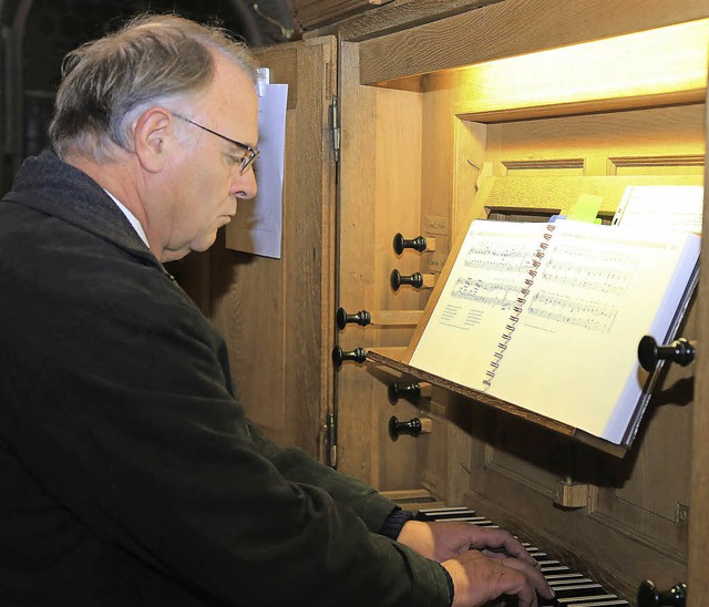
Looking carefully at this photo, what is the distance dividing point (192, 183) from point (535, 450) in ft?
3.27

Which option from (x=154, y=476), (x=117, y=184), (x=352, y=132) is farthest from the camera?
(x=352, y=132)

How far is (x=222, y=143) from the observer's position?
1608mm

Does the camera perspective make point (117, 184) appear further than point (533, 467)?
No

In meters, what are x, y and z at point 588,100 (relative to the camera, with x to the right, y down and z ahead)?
(0.43, -0.38, 1.87)

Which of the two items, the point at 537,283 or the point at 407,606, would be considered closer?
the point at 407,606

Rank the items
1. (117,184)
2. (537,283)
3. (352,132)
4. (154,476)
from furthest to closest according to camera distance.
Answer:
(352,132) → (537,283) → (117,184) → (154,476)

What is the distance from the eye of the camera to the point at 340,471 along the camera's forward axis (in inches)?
99.5

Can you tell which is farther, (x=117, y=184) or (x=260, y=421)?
(x=260, y=421)

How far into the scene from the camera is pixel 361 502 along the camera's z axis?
180cm

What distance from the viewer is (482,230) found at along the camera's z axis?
6.94 feet

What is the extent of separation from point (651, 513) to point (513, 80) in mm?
918

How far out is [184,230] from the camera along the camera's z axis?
63.8 inches

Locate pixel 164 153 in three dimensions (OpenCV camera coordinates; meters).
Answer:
(-0.29, -0.23, 1.55)

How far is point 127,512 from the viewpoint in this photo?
49.1 inches

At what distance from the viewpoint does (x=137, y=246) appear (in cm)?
139

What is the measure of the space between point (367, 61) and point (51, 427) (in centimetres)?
136

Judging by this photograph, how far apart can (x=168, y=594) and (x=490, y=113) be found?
1.27m

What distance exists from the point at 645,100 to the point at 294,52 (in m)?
0.99

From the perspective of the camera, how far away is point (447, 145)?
239 cm

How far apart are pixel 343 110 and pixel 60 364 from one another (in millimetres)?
1335

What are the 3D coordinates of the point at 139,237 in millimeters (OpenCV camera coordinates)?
(-309, -95, 1454)

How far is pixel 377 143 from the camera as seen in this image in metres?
2.47
